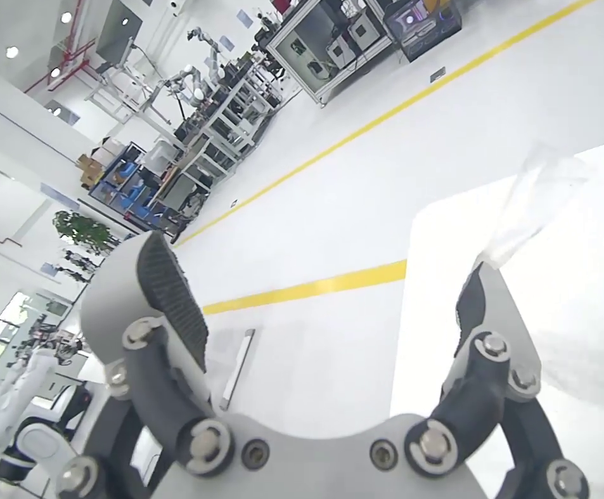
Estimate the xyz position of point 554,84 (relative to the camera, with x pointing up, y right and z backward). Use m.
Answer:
(0.762, 1.161, -1.234)

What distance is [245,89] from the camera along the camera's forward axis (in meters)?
5.048

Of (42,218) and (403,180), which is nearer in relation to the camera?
(403,180)

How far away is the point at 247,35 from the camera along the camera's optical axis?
5.472m

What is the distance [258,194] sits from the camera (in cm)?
335.2

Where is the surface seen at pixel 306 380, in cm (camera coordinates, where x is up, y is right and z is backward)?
(-60.9, 2.1, -142.2)

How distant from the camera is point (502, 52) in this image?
5.315 ft

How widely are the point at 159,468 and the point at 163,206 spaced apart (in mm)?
4594

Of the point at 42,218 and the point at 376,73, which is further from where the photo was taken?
the point at 42,218

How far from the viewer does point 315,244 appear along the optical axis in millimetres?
1981

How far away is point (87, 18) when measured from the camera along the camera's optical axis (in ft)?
18.219

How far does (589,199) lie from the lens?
1.220ft

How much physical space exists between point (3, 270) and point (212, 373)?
5920 mm

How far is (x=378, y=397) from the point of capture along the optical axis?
1.121 m

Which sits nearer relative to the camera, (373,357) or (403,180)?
(373,357)

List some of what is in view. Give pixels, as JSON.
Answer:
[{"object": "clear tape strip", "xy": [537, 196]}]

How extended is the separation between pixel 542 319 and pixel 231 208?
12.365ft

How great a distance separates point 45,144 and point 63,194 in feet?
2.732
